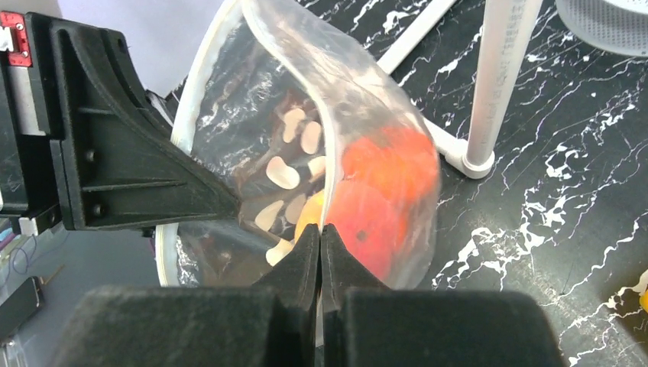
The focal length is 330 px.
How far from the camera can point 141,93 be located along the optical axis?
7.32 inches

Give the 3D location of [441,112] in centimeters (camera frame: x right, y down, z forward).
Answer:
(15.7, -9.9, 44.4)

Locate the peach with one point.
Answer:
(374, 218)

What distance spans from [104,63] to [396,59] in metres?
0.387

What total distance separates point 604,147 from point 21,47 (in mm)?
494

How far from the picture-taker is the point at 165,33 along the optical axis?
1.969 ft

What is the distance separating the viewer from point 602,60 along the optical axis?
1.274ft

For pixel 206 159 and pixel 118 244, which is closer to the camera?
pixel 206 159

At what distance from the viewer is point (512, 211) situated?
0.384 metres

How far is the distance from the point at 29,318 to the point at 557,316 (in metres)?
0.877

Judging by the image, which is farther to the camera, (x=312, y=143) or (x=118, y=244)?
(x=118, y=244)

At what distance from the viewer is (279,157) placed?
0.204 m

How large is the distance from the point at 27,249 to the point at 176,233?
2.415ft

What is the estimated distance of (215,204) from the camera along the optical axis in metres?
0.192

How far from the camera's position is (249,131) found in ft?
0.650

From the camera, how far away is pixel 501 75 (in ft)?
0.659

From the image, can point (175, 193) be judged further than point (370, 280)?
Yes

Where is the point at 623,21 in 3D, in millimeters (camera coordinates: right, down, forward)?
(353, -194, 387)
